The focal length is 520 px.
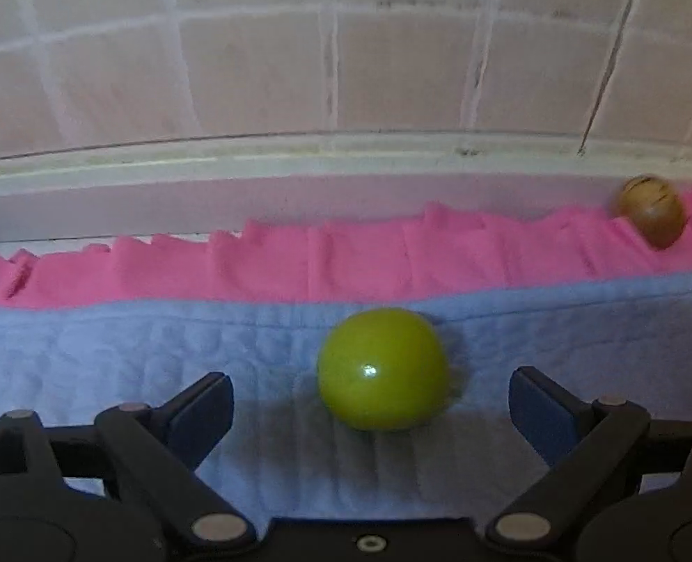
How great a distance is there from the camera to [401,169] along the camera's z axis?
0.262 metres

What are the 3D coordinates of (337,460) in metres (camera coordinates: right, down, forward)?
(-0.003, 0.067, 0.187)

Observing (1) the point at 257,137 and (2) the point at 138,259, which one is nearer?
(2) the point at 138,259

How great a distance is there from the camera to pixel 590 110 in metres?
0.248

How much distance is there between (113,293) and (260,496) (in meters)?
0.112

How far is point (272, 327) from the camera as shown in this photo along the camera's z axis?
21.6 cm

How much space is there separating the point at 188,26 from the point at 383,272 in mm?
145

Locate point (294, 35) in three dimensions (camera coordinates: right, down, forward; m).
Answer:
(-0.024, -0.109, 0.212)

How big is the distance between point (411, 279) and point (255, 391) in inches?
3.47

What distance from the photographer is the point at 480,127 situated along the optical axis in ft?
0.845

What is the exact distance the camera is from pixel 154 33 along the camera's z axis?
0.205 meters

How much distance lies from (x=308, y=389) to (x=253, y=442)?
31 mm

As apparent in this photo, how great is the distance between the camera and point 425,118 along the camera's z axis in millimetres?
252

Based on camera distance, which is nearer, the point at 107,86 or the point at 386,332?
the point at 386,332

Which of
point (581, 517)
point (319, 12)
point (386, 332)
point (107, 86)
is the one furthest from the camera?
point (107, 86)

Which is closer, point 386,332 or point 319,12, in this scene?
point 386,332

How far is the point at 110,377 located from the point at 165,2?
15.9cm

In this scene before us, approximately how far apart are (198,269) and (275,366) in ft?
0.196

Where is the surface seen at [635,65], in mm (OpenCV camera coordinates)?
(151, -111, 223)

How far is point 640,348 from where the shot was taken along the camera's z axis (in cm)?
21.4

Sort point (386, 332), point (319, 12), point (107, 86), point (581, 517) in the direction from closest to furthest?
point (581, 517), point (386, 332), point (319, 12), point (107, 86)

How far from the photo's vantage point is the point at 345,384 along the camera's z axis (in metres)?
0.178

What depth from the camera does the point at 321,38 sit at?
0.214m
